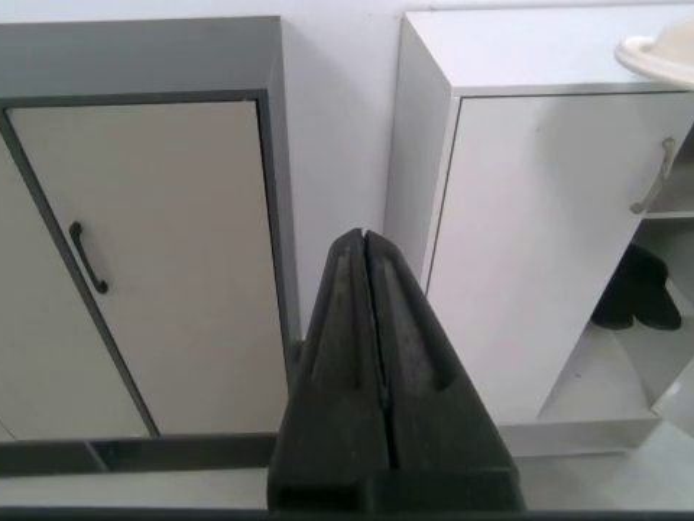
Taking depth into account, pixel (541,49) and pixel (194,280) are 479 millimeters apart.
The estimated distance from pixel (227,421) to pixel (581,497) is 672 millimeters.
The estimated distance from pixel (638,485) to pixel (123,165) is 1037 millimeters.
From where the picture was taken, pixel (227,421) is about 780 millimeters away.
